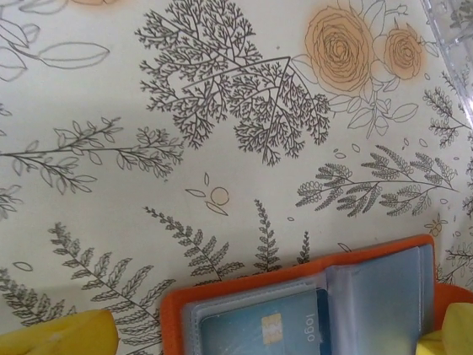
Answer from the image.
**I'm the arm. In my wrist camera, how far is the teal credit card located at (x=266, y=350) above or below where I'm pointing?**
down by 36 mm

**How much approach distance remains between the fingertips and the teal credit card located at (x=266, y=350)?**
about 21 mm

**Could you tell me how far to the left or right the teal credit card located at (x=266, y=350) is from the fingers?**
left by 4 mm

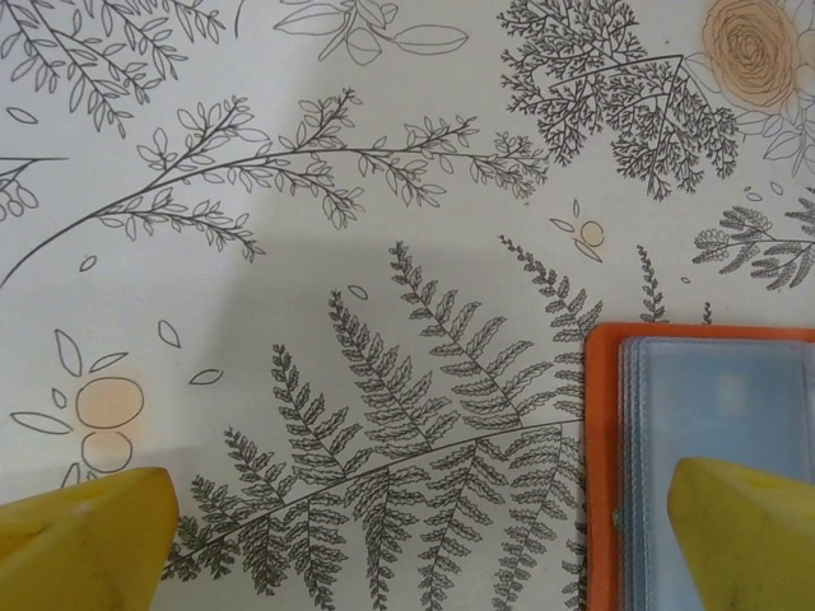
**How much approach distance remains between the fingertips and the card holder located at (x=729, y=400)?**
about 39 mm

**Could you tell me how far to the left or right the card holder located at (x=729, y=400) is from the fingers?**
right by 83 mm

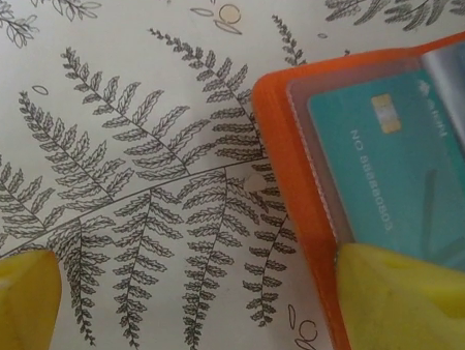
**How much approach distance remains between the fingertips and the teal card located at (x=408, y=194)?**
about 19 mm

**Could you tell me how far to the left or right the teal card located at (x=408, y=194) is from the fingers?**
right by 57 mm

